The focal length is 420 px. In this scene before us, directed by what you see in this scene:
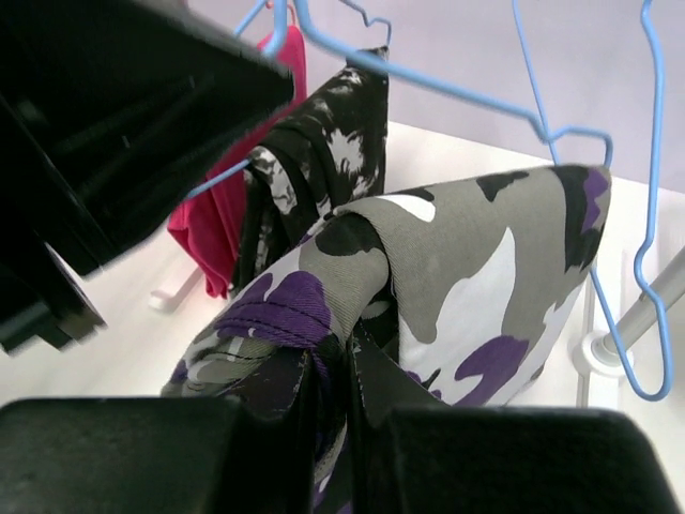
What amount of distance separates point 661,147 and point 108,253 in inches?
30.14

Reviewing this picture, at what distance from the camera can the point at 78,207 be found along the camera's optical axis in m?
0.091

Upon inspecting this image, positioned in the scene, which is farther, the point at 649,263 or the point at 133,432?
the point at 649,263

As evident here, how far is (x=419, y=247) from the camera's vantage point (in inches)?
5.62

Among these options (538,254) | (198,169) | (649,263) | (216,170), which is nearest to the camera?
(198,169)

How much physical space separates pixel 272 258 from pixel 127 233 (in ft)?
1.179

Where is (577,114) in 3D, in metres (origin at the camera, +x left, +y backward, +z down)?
(-0.362, -0.639, -0.226)

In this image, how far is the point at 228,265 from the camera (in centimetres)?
48.5

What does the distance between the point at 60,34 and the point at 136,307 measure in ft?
1.751

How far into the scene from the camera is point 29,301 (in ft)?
0.266

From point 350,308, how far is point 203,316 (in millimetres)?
470

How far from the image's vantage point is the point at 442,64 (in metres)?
0.673

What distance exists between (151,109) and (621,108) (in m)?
0.703

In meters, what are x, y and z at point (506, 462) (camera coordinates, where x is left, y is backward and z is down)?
(-0.012, -0.031, 0.015)

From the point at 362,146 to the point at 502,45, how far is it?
13.75 inches

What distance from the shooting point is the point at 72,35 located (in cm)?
8.3

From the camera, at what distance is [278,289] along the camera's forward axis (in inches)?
4.45

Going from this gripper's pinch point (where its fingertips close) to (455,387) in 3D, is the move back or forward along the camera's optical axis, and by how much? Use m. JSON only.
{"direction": "forward", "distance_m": 0.036}

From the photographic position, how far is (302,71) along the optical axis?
0.526 metres

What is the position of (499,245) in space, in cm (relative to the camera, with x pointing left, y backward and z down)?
(-6.5, -17.4, -0.6)

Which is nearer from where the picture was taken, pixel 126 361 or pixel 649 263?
pixel 126 361

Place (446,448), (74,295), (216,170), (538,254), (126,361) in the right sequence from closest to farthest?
(446,448) → (74,295) → (538,254) → (216,170) → (126,361)

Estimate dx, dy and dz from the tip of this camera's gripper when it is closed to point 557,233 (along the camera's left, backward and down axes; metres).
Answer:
(-0.110, -0.058, -0.033)

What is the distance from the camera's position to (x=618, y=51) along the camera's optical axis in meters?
0.559

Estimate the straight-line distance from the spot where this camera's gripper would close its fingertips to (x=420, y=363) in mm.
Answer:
37

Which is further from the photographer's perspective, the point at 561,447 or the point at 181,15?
the point at 181,15

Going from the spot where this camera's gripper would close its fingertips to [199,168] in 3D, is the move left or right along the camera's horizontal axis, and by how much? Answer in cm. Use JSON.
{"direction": "left", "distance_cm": 3.8}
